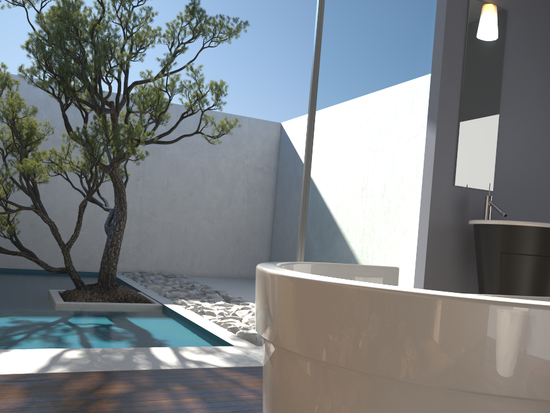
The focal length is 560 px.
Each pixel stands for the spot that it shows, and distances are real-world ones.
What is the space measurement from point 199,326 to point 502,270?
2.40 m

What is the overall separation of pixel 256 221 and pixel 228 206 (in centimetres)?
57

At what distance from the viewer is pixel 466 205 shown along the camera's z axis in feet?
12.5

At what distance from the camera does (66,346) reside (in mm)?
3593

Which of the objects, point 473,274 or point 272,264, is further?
point 473,274

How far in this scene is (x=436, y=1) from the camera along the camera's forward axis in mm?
3867

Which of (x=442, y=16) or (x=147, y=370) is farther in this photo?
(x=442, y=16)

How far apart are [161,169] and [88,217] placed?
137 cm

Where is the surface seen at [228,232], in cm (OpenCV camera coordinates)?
(-79, 44, 944)

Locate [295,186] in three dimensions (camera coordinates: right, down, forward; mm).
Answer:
(331, -318, 9161)

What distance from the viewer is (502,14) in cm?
396

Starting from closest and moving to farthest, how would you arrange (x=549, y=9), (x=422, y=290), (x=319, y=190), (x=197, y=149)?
(x=422, y=290) < (x=319, y=190) < (x=549, y=9) < (x=197, y=149)

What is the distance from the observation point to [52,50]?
4.55 m

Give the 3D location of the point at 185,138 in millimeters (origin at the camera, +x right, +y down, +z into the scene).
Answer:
(-1444, -1103, 9149)

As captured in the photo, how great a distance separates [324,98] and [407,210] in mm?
949

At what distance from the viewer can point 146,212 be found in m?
8.86

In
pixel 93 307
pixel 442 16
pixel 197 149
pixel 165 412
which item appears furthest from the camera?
pixel 197 149

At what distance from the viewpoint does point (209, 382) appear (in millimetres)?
2821

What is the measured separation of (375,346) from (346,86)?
2.90 meters

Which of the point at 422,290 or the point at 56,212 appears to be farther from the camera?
the point at 56,212

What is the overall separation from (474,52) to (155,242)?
6234 mm

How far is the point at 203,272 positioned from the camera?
9244mm

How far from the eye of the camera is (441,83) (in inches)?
147
